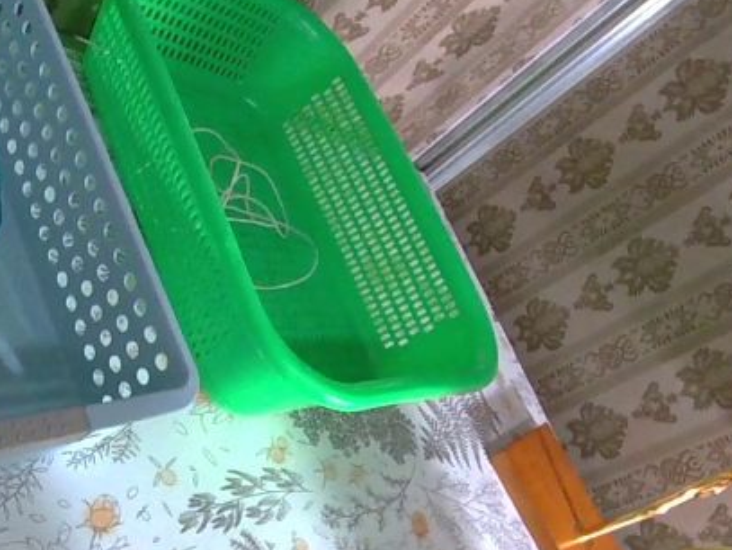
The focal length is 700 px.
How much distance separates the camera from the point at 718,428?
2.468 ft

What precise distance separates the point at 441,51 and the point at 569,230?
260mm

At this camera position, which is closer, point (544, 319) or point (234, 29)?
point (234, 29)

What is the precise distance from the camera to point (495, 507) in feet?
1.995

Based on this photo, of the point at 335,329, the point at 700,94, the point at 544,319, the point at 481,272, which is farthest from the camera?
the point at 481,272

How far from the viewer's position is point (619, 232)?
83.2 centimetres

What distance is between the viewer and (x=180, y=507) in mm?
369

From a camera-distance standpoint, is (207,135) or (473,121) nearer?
(207,135)

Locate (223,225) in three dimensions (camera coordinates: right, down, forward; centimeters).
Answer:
(-7.6, -2.6, 37.3)

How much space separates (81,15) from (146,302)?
12.96 inches

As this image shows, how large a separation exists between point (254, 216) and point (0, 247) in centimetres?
22.4

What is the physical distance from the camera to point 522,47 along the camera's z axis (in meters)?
0.844

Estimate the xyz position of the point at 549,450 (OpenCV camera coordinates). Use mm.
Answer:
(183, 176, 707)

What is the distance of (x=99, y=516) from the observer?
0.331 meters

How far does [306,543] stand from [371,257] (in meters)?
0.259

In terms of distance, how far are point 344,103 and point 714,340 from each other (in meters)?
0.462

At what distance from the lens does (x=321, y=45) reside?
639mm

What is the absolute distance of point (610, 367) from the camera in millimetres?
822

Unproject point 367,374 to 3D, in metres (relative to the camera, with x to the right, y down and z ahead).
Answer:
(0.001, 0.081, 0.564)

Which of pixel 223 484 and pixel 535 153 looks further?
pixel 535 153

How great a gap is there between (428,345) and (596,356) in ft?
1.131

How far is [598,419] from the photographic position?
2.702ft

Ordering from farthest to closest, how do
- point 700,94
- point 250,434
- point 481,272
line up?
point 481,272 > point 700,94 > point 250,434
